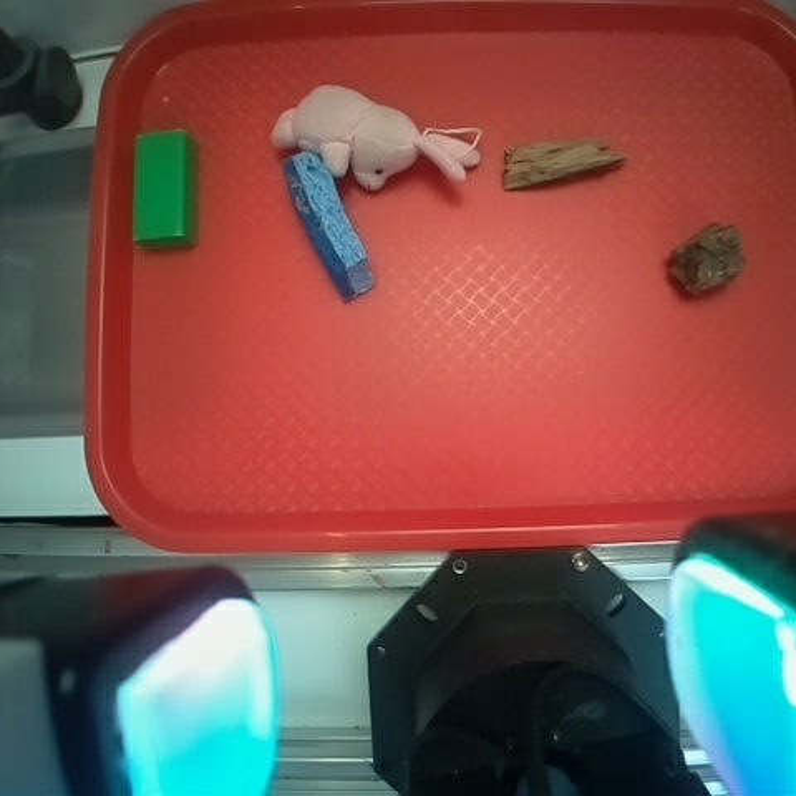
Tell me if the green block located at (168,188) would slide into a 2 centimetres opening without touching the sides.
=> no
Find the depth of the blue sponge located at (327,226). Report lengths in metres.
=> 0.291 metres
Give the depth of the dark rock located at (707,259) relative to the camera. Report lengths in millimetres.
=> 298 millimetres
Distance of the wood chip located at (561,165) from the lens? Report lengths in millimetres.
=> 303 millimetres
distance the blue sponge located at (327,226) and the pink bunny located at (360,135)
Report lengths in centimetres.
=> 5.4 centimetres
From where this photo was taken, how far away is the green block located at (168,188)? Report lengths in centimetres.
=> 29.9 centimetres
